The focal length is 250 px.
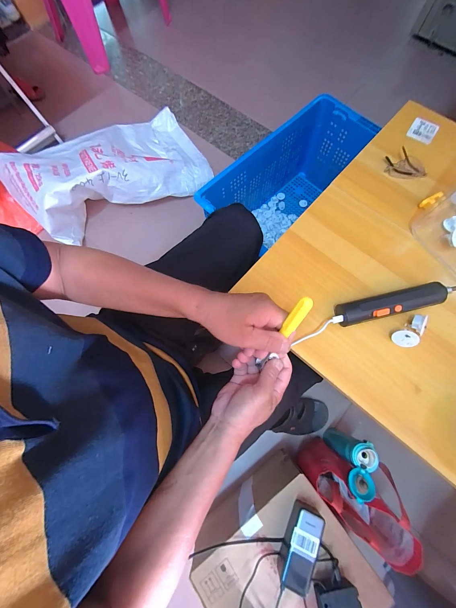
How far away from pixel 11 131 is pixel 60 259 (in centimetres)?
163.2

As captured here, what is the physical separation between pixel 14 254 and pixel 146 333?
215mm

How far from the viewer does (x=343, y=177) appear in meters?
0.47

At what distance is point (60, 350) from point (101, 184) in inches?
32.20

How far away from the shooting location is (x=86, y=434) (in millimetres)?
221

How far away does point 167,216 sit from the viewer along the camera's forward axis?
105.4 centimetres

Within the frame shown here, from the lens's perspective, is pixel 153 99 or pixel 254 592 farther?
pixel 153 99

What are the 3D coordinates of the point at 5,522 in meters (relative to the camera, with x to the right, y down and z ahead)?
(-0.128, 0.126, 0.143)

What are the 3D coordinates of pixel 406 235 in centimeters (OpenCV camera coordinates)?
(31.2, -11.9, 43.6)

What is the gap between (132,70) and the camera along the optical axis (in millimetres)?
1287

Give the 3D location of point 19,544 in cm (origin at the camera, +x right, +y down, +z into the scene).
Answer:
(-12.1, 14.0, 14.4)

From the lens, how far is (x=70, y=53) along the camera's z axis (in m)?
1.30

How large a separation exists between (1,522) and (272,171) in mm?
1022

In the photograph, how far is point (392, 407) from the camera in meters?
0.36

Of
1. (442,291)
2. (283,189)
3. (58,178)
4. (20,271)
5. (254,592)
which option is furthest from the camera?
(283,189)

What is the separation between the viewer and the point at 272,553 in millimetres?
516

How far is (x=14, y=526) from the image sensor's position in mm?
145

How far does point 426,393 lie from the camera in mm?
362

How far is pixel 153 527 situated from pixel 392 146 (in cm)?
73.2

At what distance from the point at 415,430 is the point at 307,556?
0.35 m

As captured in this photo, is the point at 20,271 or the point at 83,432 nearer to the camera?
the point at 83,432

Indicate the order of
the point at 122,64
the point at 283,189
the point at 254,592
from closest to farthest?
the point at 254,592, the point at 283,189, the point at 122,64

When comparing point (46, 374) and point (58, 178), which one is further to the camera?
point (58, 178)
